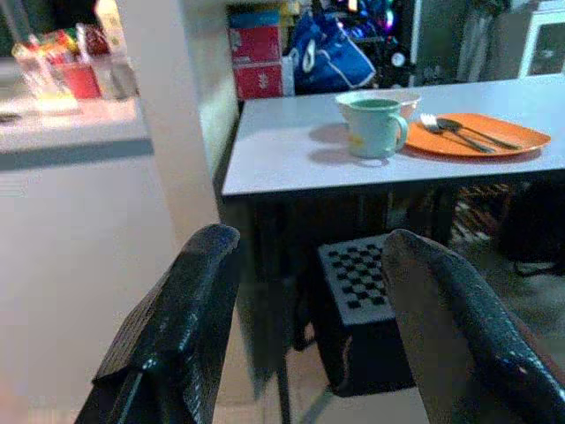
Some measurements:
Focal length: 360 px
Depth of the spot at column 418, row 131 from the viewer, in cm?
Approximately 64 cm.
Distance from camera: which is greater, the spot at column 189, row 321 or the spot at column 280, row 17?
The spot at column 280, row 17.
Which one is more in the foreground, the spot at column 53, row 49 or the spot at column 432, row 121?
The spot at column 432, row 121.
